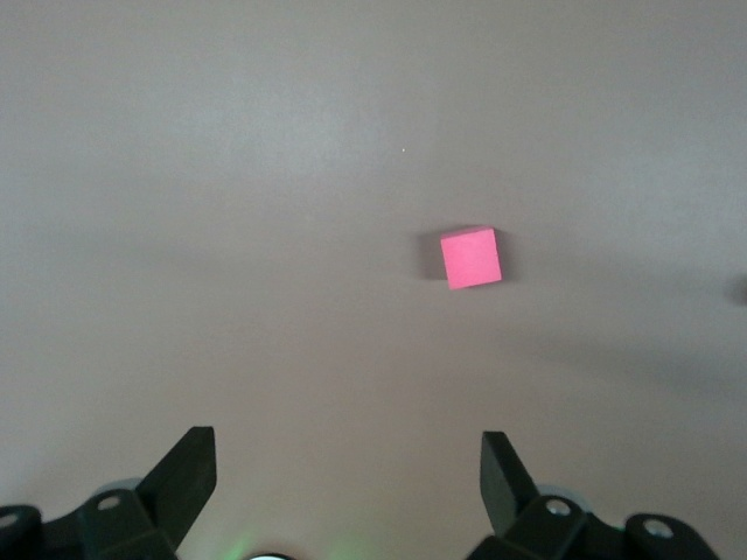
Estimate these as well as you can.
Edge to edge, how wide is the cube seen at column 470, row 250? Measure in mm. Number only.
59
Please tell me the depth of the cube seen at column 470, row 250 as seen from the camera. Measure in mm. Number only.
507
